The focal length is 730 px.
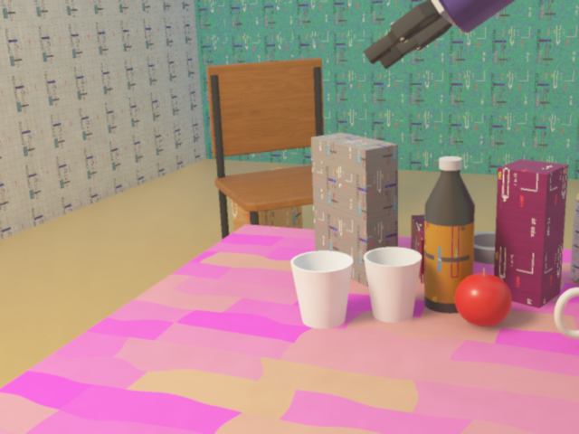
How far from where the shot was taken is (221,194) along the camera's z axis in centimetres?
262.2

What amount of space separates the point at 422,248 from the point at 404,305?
0.485ft

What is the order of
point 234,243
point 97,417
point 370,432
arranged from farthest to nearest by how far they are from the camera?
1. point 234,243
2. point 97,417
3. point 370,432

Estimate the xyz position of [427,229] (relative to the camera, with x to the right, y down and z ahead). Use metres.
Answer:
(0.189, 0.017, 1.006)

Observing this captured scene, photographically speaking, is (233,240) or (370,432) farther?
(233,240)

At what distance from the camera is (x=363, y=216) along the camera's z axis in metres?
1.098

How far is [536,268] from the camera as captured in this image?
100.7 centimetres

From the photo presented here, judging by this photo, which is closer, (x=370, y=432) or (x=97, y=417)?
(x=370, y=432)

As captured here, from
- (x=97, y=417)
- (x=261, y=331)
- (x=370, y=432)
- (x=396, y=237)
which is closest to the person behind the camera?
(x=370, y=432)

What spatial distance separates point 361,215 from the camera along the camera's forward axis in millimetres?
1102

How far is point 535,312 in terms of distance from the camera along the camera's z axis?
1008 millimetres

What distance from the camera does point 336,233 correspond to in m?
1.168

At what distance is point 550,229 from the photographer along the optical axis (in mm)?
1001

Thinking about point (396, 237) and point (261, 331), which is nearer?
point (261, 331)

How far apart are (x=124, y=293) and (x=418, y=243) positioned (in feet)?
6.227

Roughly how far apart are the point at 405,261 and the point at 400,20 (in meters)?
0.401

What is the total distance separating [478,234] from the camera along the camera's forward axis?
4.154 feet

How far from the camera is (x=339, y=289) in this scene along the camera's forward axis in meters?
0.970

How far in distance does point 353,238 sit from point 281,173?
4.994 ft

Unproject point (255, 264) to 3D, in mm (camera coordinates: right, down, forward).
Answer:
(-57, 80, 1241)

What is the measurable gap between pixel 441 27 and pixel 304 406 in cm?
43.2

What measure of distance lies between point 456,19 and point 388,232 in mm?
460

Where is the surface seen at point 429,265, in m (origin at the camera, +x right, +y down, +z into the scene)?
(0.193, 0.067, 1.016)
